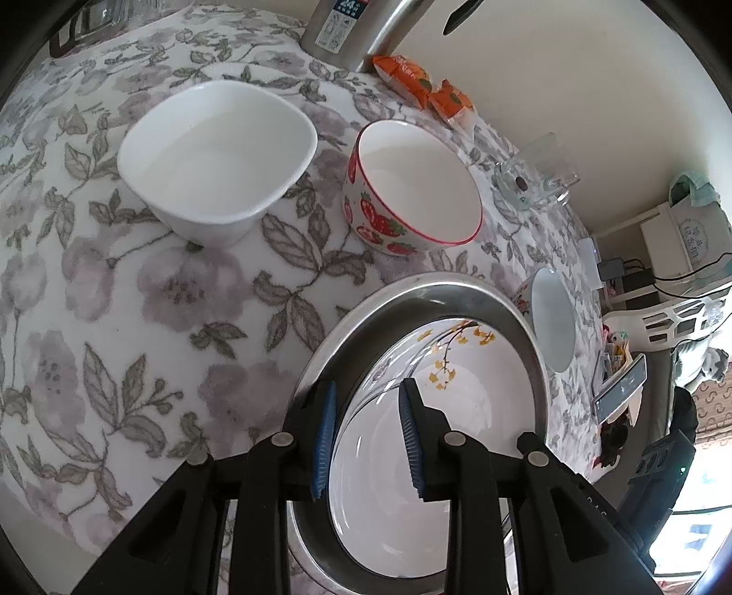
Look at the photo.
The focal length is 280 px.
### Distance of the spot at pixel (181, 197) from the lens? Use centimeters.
15.7 centimeters

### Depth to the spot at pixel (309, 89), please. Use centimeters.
22.5 centimeters

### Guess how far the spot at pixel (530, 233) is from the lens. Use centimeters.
35.7 centimeters

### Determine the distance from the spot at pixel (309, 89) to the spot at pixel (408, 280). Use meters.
0.250 meters

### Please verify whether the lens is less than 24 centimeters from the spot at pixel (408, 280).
yes

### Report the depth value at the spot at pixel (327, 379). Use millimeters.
117 millimeters

